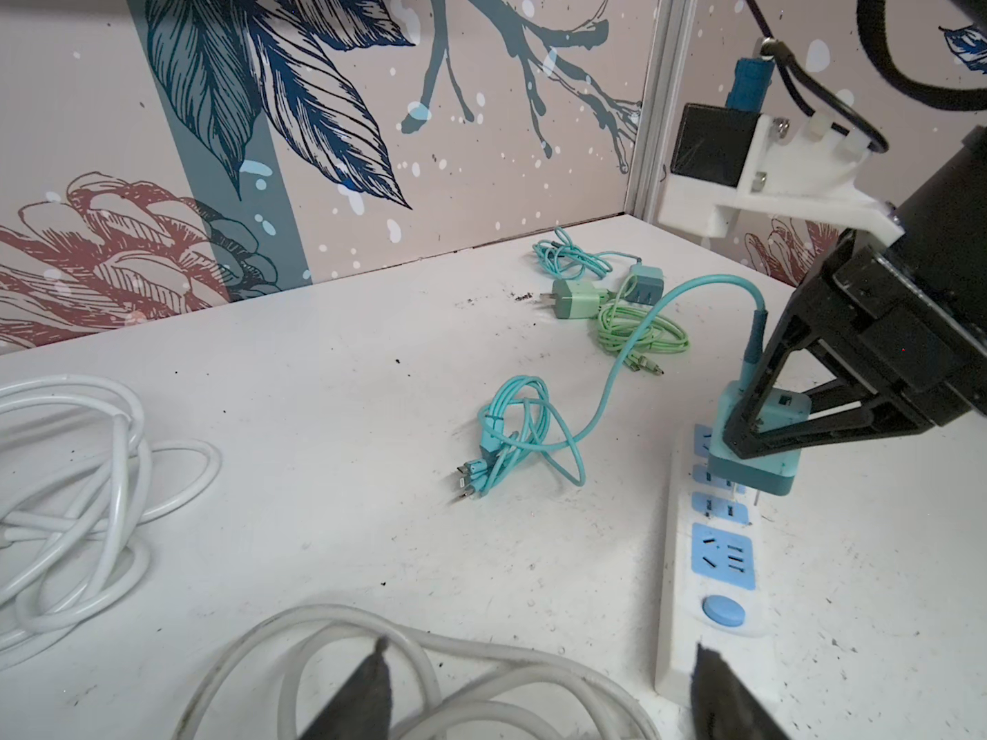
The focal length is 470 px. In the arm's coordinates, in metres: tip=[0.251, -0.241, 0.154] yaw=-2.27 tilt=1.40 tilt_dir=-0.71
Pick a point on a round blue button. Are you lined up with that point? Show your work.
Round blue button: at (722, 609)
Spot straight below the gripper: below the picture
Gap right in the picture ≈ 0.103 m
Gap up in the picture ≈ 0.084 m
Picture right, in the arm's axes = (cos(yaw), sin(yaw)) = (cos(-2.27), sin(-2.27)) = (-0.644, -0.765)
Picture up, in the arm's axes = (-sin(yaw), cos(yaw)) = (0.765, -0.644)
Move = gap right × picture right + gap up × picture up = 0.103 × (-0.644, -0.765) + 0.084 × (0.765, -0.644) = (-0.002, -0.133) m
Target = tip + move = (0.251, -0.241) + (-0.002, -0.133) = (0.249, -0.374) m
Length of the move = √((-0.002)² + (-0.133)²) = 0.133 m
Lined up (within 0.02 m)? 0.133 ≥ 0.02, so no
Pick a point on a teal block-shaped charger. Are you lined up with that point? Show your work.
Teal block-shaped charger: at (768, 473)
Spot straight below the gripper: below the picture
Gap right in the picture ≈ 0.121 m
Gap up in the picture ≈ 0.119 m
Picture right, in the arm's axes = (cos(yaw), sin(yaw)) = (cos(-2.27), sin(-2.27)) = (-0.644, -0.765)
Picture up, in the arm's axes = (-sin(yaw), cos(yaw)) = (0.765, -0.644)
Move = gap right × picture right + gap up × picture up = 0.121 × (-0.644, -0.765) + 0.119 × (0.765, -0.644) = (0.013, -0.169) m
Target = tip + move = (0.251, -0.241) + (0.013, -0.169) = (0.264, -0.410) m
Length of the move = √(0.013² + (-0.169)²) = 0.169 m
Lined up (within 0.02 m)? 0.169 ≥ 0.02, so no
